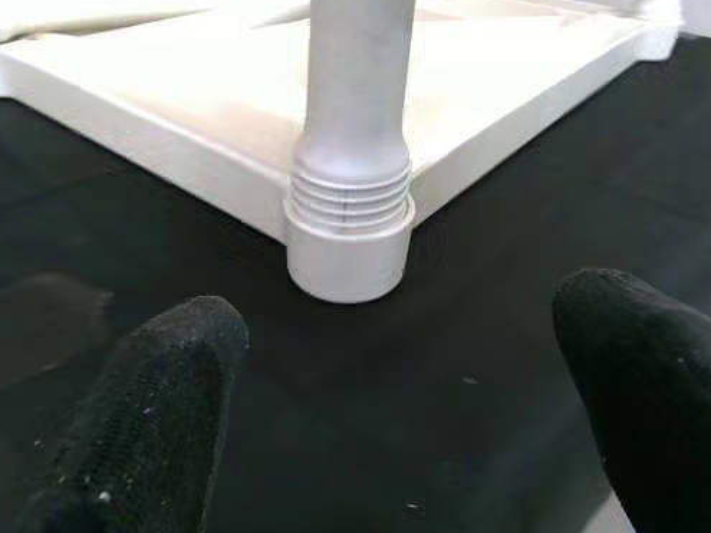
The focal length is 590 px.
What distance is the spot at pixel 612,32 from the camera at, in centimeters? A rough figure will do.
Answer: Roughly 54 centimeters from the viewpoint.
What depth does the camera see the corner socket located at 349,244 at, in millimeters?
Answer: Roughly 234 millimeters from the viewpoint.
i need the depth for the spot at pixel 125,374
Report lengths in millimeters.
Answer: It's 70 millimeters away.
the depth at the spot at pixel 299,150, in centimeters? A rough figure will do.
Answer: It's about 23 centimeters away.
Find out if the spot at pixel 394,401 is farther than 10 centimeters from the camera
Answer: Yep
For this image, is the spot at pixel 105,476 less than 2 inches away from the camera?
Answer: Nope
